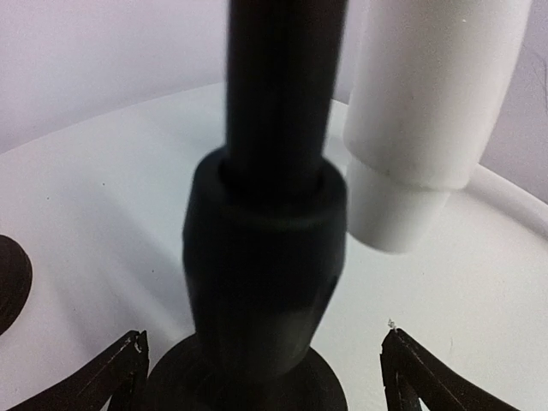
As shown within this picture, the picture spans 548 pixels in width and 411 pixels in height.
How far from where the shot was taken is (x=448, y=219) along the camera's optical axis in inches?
10.93

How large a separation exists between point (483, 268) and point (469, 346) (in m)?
0.095

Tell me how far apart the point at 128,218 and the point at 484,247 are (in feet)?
1.156

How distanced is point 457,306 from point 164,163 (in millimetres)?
324

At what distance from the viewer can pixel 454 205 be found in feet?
0.986

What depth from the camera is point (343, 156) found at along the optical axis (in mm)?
364

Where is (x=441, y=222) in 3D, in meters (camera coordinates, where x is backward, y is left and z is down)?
(-0.273, -0.188, 0.023)

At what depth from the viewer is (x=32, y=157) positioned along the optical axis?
12.30 inches

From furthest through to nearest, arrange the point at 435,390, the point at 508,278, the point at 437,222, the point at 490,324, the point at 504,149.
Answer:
the point at 504,149 > the point at 437,222 > the point at 508,278 > the point at 490,324 > the point at 435,390

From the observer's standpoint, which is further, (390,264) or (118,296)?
(390,264)

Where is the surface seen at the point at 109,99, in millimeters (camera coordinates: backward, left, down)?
(-458, 286, -184)

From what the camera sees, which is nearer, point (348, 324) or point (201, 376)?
point (201, 376)

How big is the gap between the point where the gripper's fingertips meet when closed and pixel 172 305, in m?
0.106

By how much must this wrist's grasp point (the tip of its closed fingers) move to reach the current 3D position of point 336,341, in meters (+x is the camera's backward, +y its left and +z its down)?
(-0.074, -0.045, 0.036)

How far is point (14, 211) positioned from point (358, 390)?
0.344m

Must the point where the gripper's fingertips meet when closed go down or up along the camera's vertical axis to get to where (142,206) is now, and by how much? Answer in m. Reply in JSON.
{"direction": "up", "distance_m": 0.047}

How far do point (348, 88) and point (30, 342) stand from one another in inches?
25.16

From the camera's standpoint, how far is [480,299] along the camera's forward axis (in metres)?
0.193

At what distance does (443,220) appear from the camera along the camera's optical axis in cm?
27.5

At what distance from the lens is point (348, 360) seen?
15.6 centimetres

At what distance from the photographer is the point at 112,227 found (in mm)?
229

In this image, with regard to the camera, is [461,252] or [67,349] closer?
[67,349]

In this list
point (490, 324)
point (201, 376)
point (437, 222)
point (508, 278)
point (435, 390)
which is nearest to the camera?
point (435, 390)

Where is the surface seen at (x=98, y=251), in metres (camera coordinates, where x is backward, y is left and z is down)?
(-0.206, 0.134, 0.041)

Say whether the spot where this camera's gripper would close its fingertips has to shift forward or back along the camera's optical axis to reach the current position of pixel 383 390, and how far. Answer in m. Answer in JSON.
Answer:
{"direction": "forward", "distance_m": 0.046}

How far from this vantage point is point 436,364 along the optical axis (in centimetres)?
6.5

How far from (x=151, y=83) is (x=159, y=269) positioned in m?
0.440
